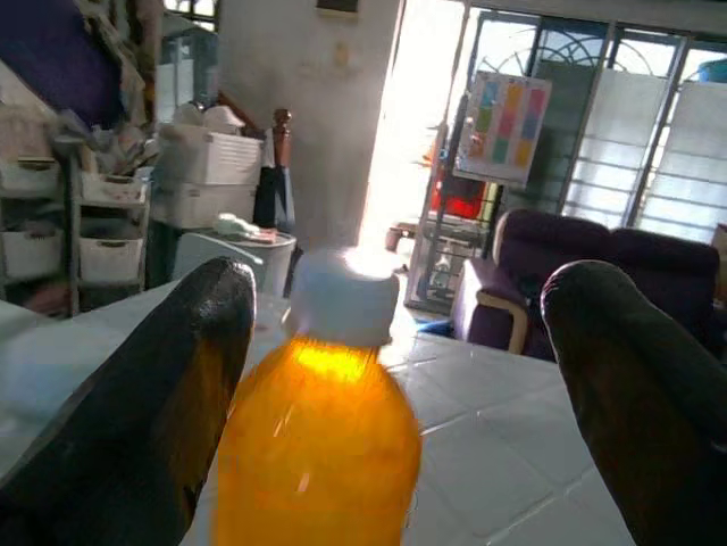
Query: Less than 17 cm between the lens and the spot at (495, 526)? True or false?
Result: false
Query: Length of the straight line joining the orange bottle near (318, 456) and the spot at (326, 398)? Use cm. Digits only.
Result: 1.2
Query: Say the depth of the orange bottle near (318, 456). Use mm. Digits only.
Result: 94
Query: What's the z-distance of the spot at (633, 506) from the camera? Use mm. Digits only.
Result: 73
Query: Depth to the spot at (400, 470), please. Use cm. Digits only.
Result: 9.9
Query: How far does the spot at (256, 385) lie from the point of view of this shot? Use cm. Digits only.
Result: 10.5
